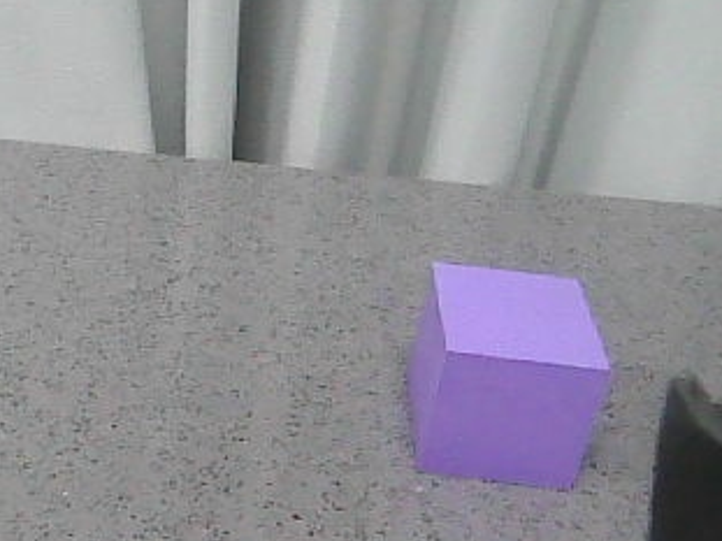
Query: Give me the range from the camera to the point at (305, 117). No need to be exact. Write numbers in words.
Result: Six hundred fifty-two millimetres.
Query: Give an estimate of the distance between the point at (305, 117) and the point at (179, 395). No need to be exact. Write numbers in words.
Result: Two hundred thirty-seven millimetres.
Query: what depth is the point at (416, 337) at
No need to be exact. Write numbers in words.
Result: Four hundred eighty-six millimetres.
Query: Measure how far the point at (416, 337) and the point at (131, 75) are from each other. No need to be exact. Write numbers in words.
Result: Two hundred forty-two millimetres.
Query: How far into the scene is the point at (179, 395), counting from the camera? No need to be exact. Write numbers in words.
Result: Four hundred sixty-six millimetres.
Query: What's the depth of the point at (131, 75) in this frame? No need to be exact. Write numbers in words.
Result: Six hundred eighteen millimetres.
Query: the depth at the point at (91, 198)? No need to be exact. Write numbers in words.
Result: Five hundred eighty-six millimetres.
